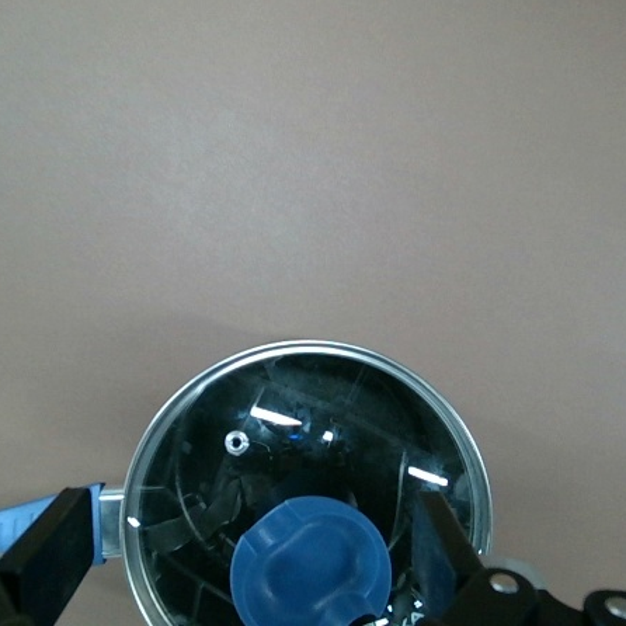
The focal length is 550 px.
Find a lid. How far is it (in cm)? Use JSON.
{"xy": [299, 418], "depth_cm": 26.4}
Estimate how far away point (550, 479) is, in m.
0.341
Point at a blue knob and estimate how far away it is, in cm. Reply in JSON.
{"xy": [310, 566], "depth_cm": 21.1}
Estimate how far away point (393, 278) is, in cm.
33.9
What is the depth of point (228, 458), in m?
0.259
